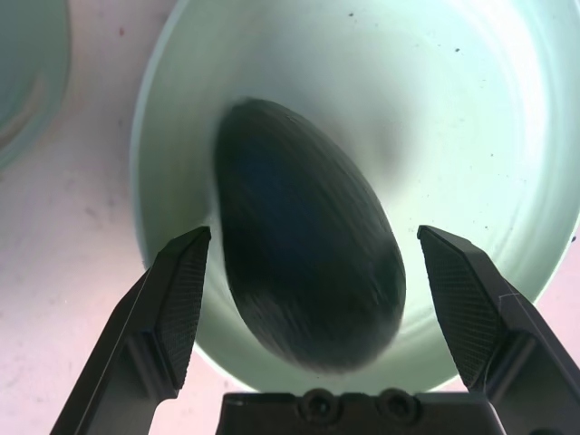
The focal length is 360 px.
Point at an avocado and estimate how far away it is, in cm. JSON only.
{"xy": [309, 262], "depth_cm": 9.1}
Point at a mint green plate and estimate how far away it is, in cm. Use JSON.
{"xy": [507, 109], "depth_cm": 14.6}
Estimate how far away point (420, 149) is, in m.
0.142
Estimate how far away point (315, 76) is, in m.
0.124
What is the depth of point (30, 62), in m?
0.106
